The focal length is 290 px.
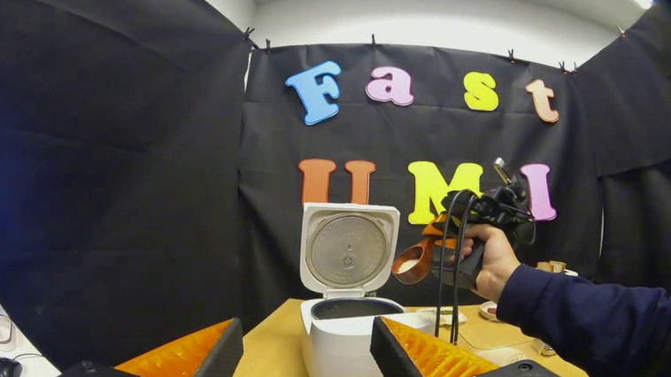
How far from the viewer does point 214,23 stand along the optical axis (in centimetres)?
87.5

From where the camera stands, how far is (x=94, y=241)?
1.677 feet

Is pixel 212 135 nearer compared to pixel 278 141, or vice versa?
pixel 212 135

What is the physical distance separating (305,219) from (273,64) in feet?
3.275

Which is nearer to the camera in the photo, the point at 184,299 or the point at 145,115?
the point at 145,115

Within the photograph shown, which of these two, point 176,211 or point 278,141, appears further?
point 278,141

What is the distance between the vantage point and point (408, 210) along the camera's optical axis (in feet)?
3.513

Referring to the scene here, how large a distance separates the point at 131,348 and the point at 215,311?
15.35 inches

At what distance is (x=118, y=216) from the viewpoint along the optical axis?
0.592 m

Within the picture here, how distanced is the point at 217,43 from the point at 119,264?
0.966m

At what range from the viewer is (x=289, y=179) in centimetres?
111.0

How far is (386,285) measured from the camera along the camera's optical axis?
3.329 feet

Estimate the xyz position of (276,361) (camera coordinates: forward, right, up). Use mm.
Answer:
(476, -117, -409)

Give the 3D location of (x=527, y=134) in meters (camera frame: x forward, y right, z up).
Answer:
(1.045, 0.872, 0.282)

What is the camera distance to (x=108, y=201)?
22.20 inches

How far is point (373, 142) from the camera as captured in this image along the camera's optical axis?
44.38 inches

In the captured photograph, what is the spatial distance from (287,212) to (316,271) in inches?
20.20

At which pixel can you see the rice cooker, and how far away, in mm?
(346, 336), 334 mm
